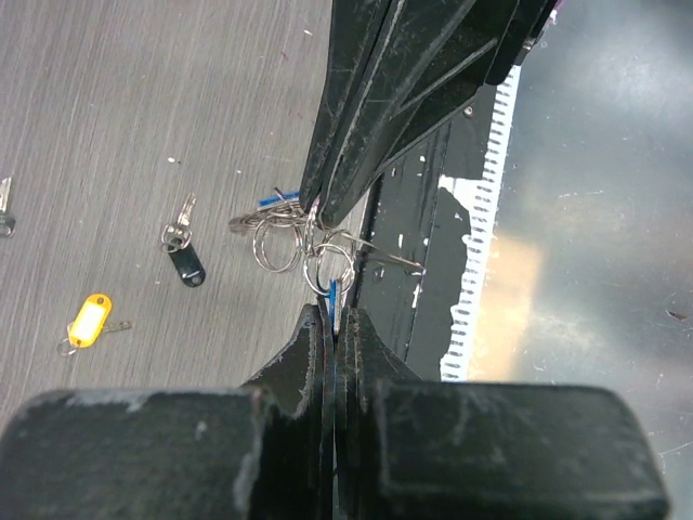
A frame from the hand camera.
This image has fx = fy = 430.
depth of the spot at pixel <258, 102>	41 cm
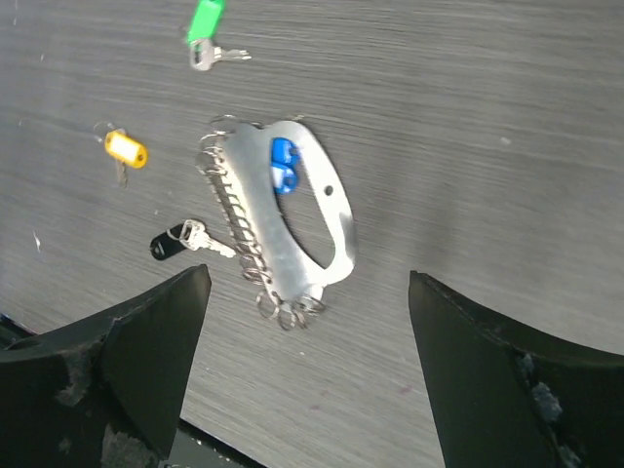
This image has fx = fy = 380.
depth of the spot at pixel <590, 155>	22 cm
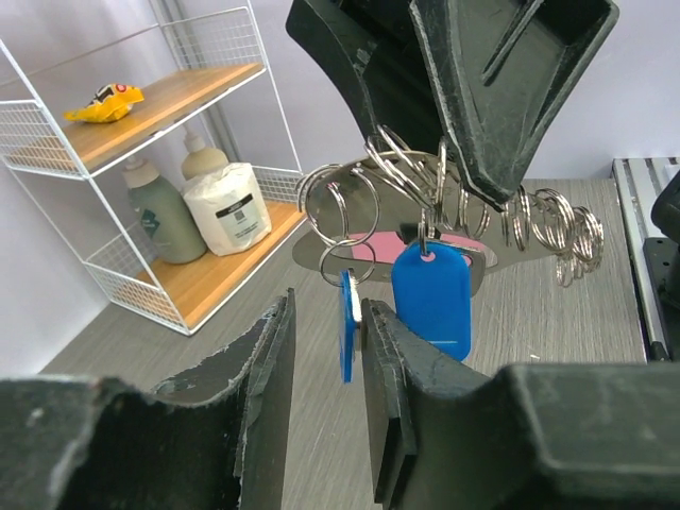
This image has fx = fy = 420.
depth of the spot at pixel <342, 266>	13 cm
